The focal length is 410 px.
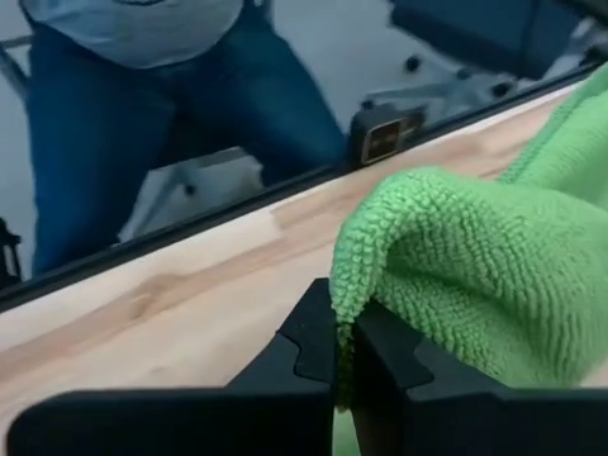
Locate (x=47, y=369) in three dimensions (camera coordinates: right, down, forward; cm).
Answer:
(-18.5, 10.2, 28.8)

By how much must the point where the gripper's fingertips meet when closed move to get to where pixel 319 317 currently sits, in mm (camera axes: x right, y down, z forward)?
(-5, -1, -26)

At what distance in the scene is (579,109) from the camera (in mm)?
135

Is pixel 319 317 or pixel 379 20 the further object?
pixel 379 20

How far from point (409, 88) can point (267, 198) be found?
4.912 ft

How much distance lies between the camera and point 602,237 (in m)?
0.118

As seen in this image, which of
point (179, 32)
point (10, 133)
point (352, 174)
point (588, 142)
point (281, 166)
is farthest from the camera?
point (10, 133)

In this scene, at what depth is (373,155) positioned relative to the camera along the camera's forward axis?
396 millimetres

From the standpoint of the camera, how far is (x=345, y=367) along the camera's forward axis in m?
0.088

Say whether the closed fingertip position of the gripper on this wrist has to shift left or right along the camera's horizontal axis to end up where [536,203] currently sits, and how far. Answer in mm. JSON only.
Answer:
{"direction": "right", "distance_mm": 54}

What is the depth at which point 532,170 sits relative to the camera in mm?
128

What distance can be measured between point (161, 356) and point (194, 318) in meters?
0.036

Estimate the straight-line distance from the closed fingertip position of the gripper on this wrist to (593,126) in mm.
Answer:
100

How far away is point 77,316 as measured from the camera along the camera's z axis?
31.2 cm

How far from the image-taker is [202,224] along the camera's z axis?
367mm

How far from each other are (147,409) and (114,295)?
324 mm

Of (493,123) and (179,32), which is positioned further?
(179,32)

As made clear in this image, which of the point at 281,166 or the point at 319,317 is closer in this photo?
the point at 319,317

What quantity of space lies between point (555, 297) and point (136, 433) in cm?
10.8

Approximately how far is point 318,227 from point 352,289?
278 mm

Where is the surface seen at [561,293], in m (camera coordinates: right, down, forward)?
(0.068, 0.017, 0.109)

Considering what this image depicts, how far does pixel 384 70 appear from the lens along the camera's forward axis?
1.803 m

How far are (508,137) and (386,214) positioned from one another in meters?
0.409

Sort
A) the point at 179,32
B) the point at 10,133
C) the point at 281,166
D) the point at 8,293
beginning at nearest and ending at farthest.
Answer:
the point at 8,293 → the point at 179,32 → the point at 281,166 → the point at 10,133

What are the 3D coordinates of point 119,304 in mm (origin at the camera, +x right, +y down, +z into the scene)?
(-146, 61, 320)

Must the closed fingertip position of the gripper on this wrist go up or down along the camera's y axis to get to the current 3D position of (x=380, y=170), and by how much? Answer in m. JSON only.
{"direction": "up", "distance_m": 0.076}

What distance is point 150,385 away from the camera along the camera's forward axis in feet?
0.938
